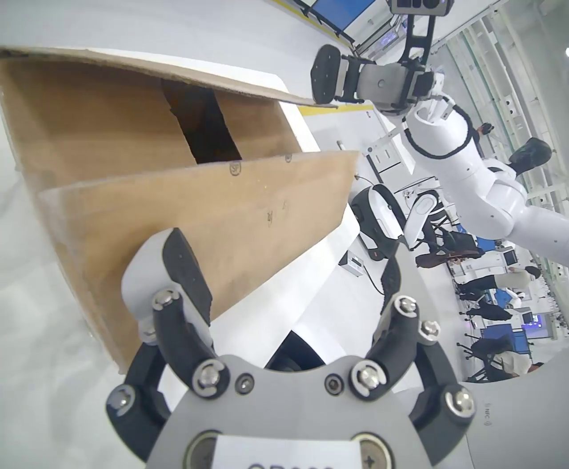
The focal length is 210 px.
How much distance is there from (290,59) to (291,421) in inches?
117.15

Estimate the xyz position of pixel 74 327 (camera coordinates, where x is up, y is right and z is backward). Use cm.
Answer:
(-10.3, -23.8, -21.7)

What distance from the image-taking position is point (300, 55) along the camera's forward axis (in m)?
2.499

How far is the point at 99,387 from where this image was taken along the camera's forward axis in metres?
0.216

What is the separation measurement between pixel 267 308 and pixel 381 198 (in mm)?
1785

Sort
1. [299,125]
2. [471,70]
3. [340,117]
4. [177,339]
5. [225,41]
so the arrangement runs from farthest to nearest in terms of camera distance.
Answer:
[471,70] → [340,117] → [225,41] → [299,125] → [177,339]

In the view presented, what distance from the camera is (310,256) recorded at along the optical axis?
530mm

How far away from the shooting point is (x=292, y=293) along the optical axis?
0.453 metres

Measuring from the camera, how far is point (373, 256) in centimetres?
205.6

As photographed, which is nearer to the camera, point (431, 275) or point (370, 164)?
point (370, 164)

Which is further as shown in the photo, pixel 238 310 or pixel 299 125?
pixel 299 125

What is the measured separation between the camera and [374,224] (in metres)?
1.830

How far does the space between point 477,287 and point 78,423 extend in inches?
219.36

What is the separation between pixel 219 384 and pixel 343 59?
323mm

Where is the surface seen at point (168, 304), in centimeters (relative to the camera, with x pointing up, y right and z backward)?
(-2.5, -4.3, -7.3)

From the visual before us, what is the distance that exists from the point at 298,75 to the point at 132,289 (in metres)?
2.861

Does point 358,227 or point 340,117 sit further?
point 340,117

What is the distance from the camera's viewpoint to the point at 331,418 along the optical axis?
0.053 metres

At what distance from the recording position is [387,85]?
0.821 feet

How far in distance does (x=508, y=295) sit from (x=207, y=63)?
5.472 meters

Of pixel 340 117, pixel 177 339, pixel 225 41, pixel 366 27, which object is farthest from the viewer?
pixel 366 27

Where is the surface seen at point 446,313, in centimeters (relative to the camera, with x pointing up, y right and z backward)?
(-138.7, 271.6, -359.8)

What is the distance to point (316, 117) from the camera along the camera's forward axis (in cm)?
226.1
